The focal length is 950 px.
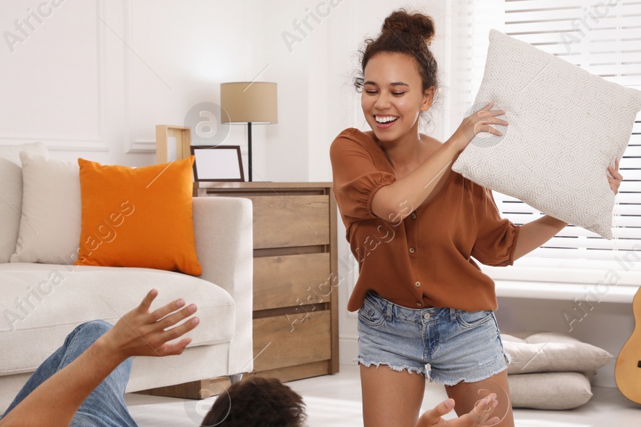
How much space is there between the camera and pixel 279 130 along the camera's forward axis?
178 inches

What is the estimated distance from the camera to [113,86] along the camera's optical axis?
13.0 ft

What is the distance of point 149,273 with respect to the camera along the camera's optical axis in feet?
9.73

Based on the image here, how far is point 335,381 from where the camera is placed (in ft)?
12.9

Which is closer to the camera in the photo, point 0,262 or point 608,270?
point 0,262

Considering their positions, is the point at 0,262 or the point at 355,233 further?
the point at 0,262

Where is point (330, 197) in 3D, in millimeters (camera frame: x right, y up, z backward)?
(43, 71, -4167)

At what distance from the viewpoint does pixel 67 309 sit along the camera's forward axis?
8.55ft

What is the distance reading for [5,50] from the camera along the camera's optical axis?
139 inches

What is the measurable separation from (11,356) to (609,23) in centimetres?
274

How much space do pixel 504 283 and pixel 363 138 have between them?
6.25ft

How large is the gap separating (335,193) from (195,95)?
2.26 meters

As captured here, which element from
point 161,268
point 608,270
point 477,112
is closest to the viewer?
point 477,112

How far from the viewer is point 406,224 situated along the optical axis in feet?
7.15

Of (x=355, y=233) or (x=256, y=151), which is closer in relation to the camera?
(x=355, y=233)

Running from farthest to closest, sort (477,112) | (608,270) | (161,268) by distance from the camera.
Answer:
1. (608,270)
2. (161,268)
3. (477,112)

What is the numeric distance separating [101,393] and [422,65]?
101cm

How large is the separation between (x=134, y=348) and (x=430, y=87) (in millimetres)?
1194

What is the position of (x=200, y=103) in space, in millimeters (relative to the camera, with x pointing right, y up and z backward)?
(-542, 496, -4351)

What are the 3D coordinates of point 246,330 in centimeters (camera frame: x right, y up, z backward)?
(-26, -41, -329)

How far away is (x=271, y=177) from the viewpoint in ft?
15.0

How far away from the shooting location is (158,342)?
1.18 metres

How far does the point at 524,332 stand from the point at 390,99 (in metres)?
2.09
